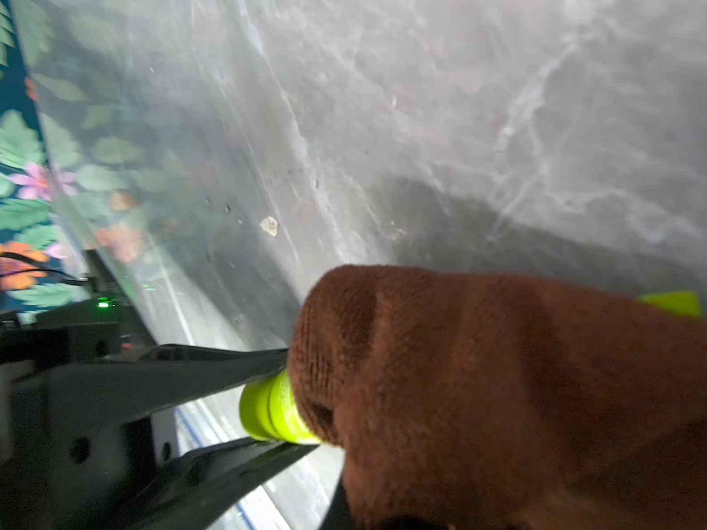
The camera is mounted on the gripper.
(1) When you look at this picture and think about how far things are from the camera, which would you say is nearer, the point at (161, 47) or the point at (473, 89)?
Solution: point at (473, 89)
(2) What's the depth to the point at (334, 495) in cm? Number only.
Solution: 7
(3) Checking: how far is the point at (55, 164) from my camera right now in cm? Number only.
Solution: 41
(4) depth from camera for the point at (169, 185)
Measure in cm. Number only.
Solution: 19
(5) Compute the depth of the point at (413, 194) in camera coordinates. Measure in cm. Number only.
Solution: 8
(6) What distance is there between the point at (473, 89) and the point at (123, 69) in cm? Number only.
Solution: 23
